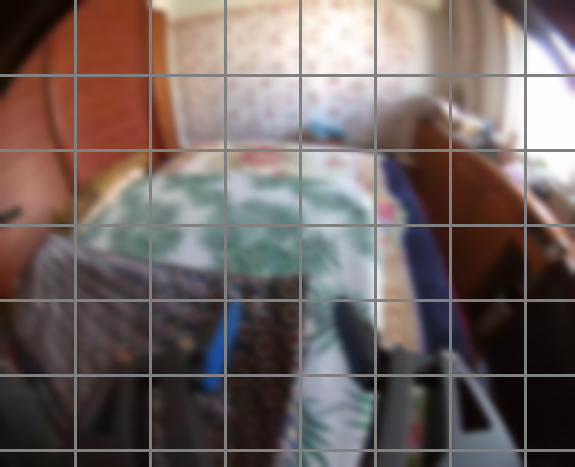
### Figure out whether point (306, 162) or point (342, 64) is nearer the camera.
point (306, 162)

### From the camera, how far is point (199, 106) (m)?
1.85 m

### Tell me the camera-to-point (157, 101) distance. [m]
1.04 m

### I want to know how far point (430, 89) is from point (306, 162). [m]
1.57 m

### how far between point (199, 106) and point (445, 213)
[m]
2.38 m

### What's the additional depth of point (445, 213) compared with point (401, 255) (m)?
0.67 m

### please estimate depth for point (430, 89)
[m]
1.38 m

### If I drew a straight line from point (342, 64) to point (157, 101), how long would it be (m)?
1.49 m

